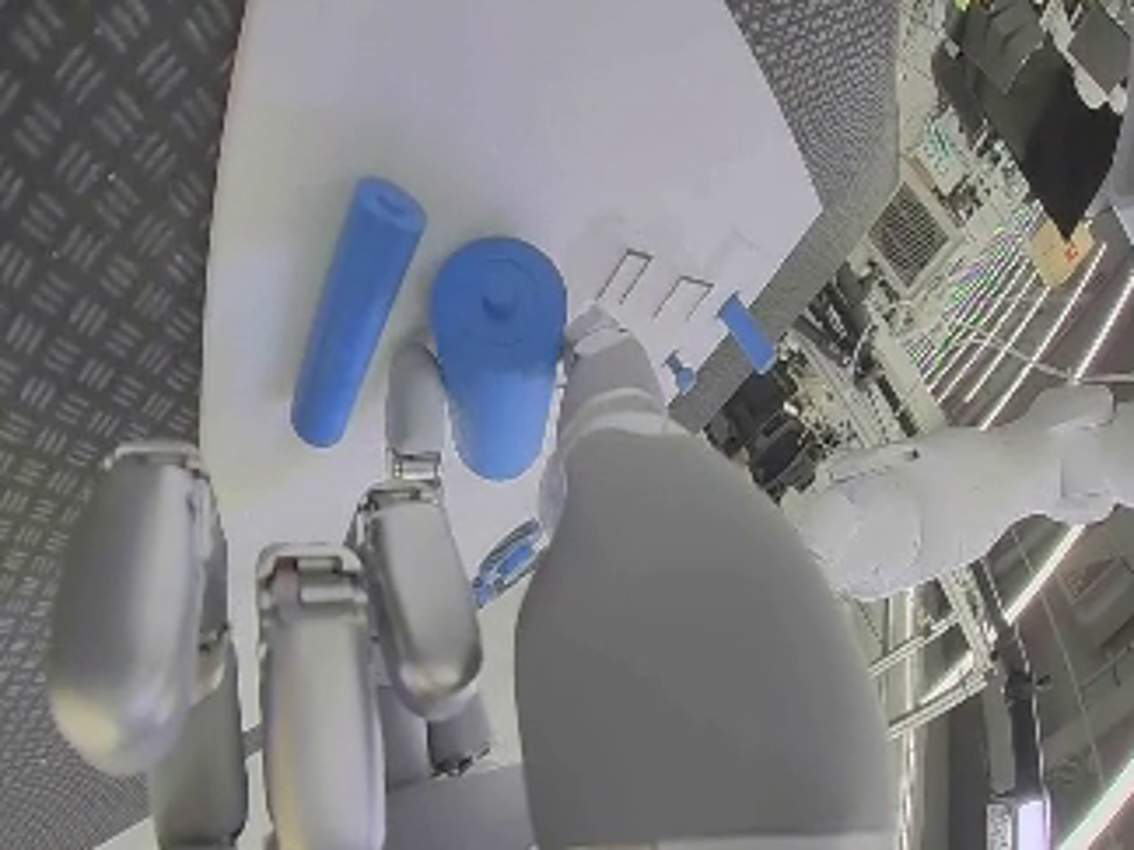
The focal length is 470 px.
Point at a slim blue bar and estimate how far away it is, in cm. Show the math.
Location: (355, 306)
Opposite edges: (310, 441), (395, 185)
Size in pixels = √((395 − 310)² + (441 − 185)²) = 270 px
Actual size ≈ 4.8 cm
Depth = focal length × actual size / size in pixels = 470 × 4.8 / 270 = 8.4 cm
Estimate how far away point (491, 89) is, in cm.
8.1
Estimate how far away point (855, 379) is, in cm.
66.9
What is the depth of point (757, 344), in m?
0.25
